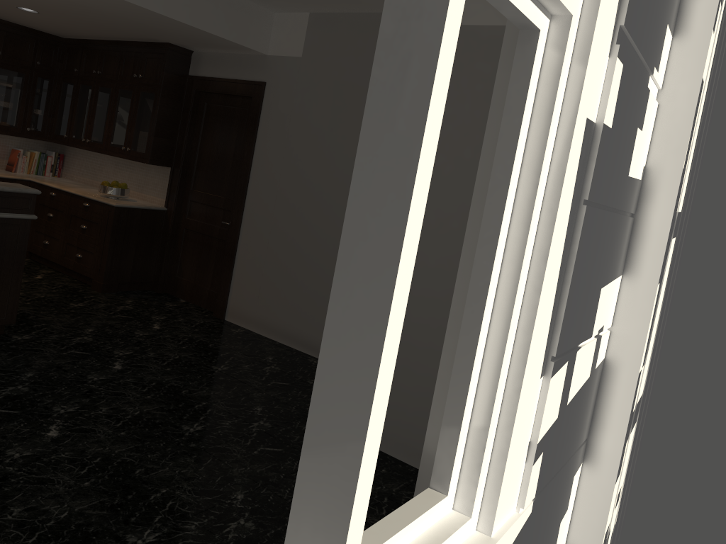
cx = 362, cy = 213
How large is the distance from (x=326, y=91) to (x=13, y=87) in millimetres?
3995

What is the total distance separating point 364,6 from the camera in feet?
16.9

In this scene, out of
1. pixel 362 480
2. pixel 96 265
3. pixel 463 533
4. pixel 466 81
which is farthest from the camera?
pixel 96 265

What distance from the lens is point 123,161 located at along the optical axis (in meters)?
7.19

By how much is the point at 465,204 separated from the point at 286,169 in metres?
2.55

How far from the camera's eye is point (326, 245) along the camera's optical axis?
17.8ft

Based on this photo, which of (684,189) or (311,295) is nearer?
(684,189)

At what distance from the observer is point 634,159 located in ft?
8.55

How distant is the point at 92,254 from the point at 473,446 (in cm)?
545

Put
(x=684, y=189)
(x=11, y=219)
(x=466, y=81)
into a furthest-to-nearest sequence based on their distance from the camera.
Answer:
(x=11, y=219), (x=466, y=81), (x=684, y=189)

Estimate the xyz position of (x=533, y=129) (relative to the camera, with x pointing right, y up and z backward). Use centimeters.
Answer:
(51, 25, -187)

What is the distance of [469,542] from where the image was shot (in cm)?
189

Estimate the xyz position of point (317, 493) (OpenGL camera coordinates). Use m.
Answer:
(-0.10, -0.60, -1.33)

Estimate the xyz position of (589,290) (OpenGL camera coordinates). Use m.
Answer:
(0.85, -0.29, -2.34)

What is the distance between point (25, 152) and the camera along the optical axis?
7.52m

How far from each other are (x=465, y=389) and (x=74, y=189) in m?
6.05

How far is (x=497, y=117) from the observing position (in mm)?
2004

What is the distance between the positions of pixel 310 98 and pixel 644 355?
369cm

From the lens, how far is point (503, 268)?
190 cm

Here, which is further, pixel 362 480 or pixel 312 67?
pixel 312 67

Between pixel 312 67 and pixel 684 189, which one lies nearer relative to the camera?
pixel 684 189

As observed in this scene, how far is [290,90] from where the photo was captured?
19.0ft

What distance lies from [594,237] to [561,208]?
419 millimetres
